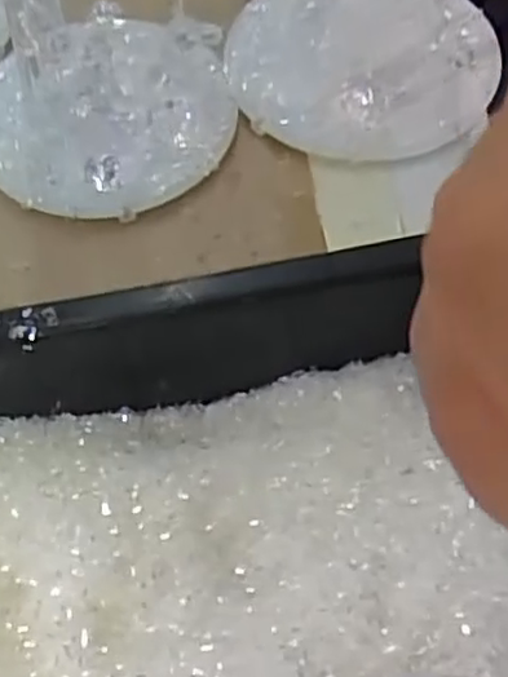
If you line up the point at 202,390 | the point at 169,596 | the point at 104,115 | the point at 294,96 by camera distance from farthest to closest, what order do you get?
the point at 294,96 > the point at 104,115 > the point at 202,390 > the point at 169,596

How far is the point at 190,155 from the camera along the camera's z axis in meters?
0.395

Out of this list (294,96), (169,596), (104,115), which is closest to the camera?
(169,596)

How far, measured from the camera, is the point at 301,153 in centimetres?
40.3

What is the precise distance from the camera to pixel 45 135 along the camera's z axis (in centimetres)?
38.5

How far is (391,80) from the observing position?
1.323 feet

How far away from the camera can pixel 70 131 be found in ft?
1.226

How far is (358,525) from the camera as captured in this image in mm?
286

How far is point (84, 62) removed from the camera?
1.140 feet

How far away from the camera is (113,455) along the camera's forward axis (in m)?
0.280

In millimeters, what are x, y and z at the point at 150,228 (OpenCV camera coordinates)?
(-49, -51, 382)

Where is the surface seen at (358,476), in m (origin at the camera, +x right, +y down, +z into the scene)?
(0.036, 0.049, 0.291)

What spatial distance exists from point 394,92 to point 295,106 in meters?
0.045

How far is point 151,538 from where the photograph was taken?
276 millimetres

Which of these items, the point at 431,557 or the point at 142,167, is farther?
the point at 142,167

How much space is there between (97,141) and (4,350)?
0.157 m

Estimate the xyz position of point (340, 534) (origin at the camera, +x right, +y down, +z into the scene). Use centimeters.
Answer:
(3.0, 6.8, 28.6)

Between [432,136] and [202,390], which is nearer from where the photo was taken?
[202,390]

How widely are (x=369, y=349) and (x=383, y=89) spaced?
157 millimetres

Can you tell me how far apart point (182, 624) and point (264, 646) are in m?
0.028

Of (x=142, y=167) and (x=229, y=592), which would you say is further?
(x=142, y=167)

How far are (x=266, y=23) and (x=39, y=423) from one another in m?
0.257

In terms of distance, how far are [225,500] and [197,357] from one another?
0.168 ft
